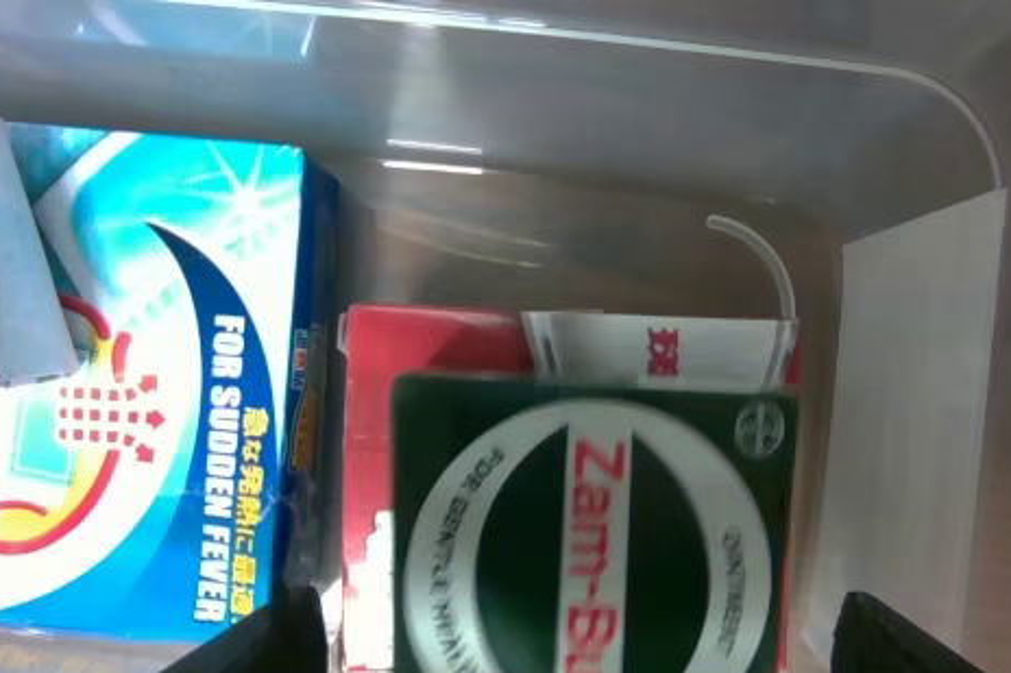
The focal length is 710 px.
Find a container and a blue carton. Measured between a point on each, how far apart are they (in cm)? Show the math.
Container: at (539, 131), depth: about 15.8 cm
Blue carton: at (99, 493), depth: about 14.3 cm
Difference in the image plane: about 11.9 cm
Depth difference = 15.8 - 14.3 = 1.5 cm
Straight-line distance = sqrt(difference in the image plane^2 + depth difference^2) = sqrt(11.9^2 + 1.5^2) = 12.0 cm
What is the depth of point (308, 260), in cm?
14.5
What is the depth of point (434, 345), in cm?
12.1
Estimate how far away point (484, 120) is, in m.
0.16
